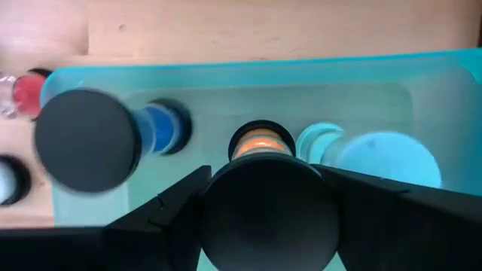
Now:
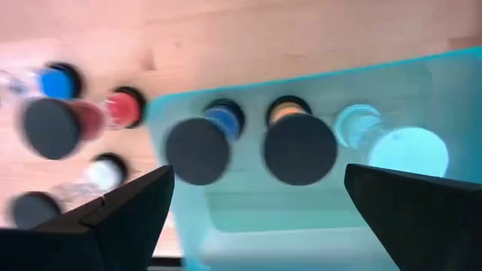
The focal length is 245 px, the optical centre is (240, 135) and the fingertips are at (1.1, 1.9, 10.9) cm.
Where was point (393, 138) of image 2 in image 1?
[366, 145]
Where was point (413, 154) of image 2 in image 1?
[393, 166]
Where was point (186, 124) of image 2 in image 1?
[72, 92]
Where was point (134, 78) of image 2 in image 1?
[59, 61]
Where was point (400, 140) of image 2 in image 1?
[375, 147]
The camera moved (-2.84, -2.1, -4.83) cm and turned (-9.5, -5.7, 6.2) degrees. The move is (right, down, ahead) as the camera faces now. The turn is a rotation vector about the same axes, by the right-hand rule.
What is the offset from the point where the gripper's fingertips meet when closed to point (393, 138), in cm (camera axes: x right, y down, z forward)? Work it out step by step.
Match in image 1: (366, 145)
Lens distortion: small
Corrected for the turn = (366, 145) rotated by (9.5, 5.7, -6.2) degrees = (398, 88)
Parallax in y = 88 - 138 = -50 px
Pixels from centre = 88 - 135 = -47 px
Depth = (focal length * move down - pixels from centre * move ahead) / parallax = (245 * (-2.1) - (-47) * (-4.83)) / (-50) = (-514.5 - 227.01) / (-50) = -741.51 / (-50) = 14.8 cm
Right of the camera ~ 9.4 cm
Down from the camera ~ 0.2 cm
From the fingertips = (right, down, depth) - fingertips = (9.4, 0.2, 14.8) - (1.1, 1.9, 10.9) = (8.3, -1.7, 3.9) cm
Would the fingertips close on that exact spot? no
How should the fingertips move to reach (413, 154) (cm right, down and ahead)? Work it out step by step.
Match in image 1: (393, 166)
Lens distortion: small
Corrected for the turn = (393, 166) rotated by (9.5, 5.7, -6.2) degrees = (429, 107)
Parallax in y = 107 - 154 = -47 px
Pixels from centre = 107 - 135 = -28 px
Depth = (focal length * move down - pixels from centre * move ahead) / parallax = (245 * (-2.1) - (-28) * (-4.83)) / (-47) = (-514.5 - 135.24) / (-47) = -649.74 / (-47) = 13.8 cm
Right of the camera ~ 9.9 cm
Down from the camera ~ 1.1 cm
From the fingertips = (right, down, depth) - fingertips = (9.9, 1.1, 13.8) - (1.1, 1.9, 10.9) = (8.8, -0.8, 2.9) cm
Would the fingertips close on that exact spot? no
